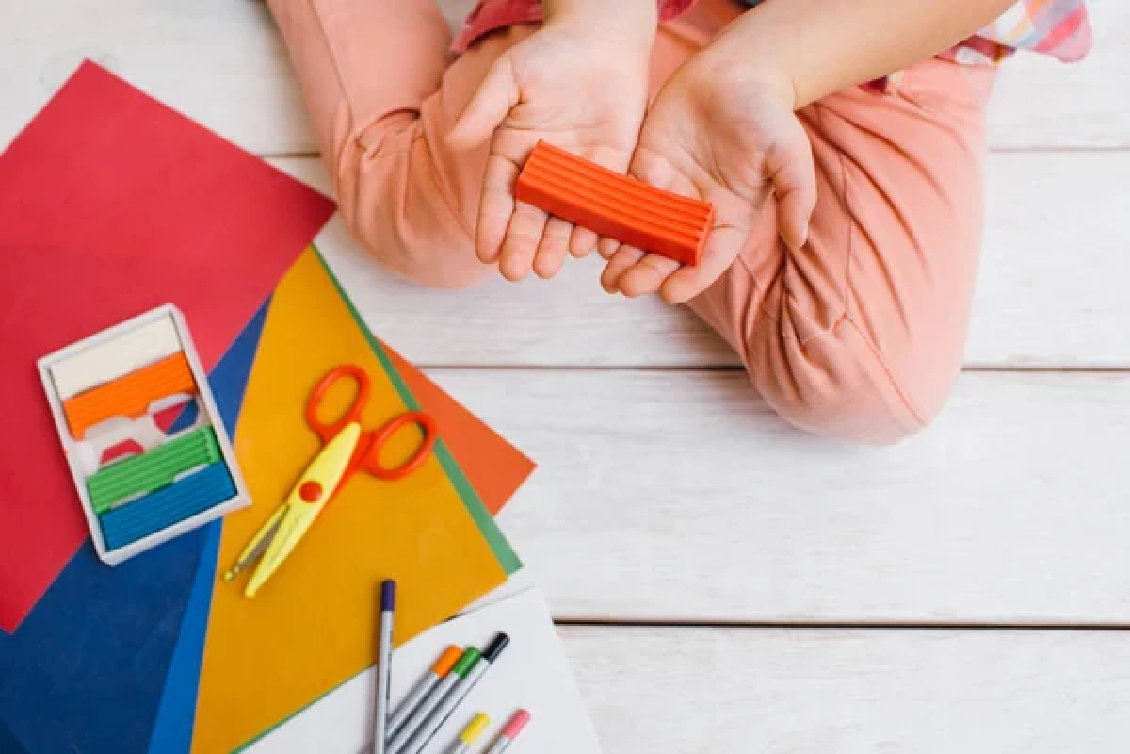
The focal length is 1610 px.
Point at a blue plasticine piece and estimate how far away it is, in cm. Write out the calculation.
Position in the image: (168, 506)
Opposite edges: (102, 534), (230, 477)
Apparent size = √((230 − 102)² + (534 − 477)²) = 140 px
Physical size ≈ 7.5 cm
Depth = focal length × physical size ÷ apparent size = 1610 × 7.5 ÷ 140 = 86.2 cm
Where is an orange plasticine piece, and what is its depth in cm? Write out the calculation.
Position in the image: (614, 204)
Opposite edges: (522, 168), (705, 238)
Apparent size = √((705 − 522)² + (238 − 168)²) = 196 px
Physical size ≈ 9.3 cm
Depth = focal length × physical size ÷ apparent size = 1610 × 9.3 ÷ 196 = 76.4 cm
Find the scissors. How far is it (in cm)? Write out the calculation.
Position in the image: (330, 474)
Opposite edges: (243, 592), (409, 411)
Apparent size = √((409 − 243)² + (592 − 411)²) = 246 px
Physical size ≈ 13.2 cm
Depth = focal length × physical size ÷ apparent size = 1610 × 13.2 ÷ 246 = 86.4 cm
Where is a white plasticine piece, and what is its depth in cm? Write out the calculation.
Position in the image: (115, 357)
Opposite edges: (55, 385), (176, 330)
Apparent size = √((176 − 55)² + (385 − 330)²) = 133 px
Physical size ≈ 7.3 cm
Depth = focal length × physical size ÷ apparent size = 1610 × 7.3 ÷ 133 = 88.4 cm
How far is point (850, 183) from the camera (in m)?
0.85
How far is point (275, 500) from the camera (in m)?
0.88
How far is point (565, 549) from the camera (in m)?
0.88
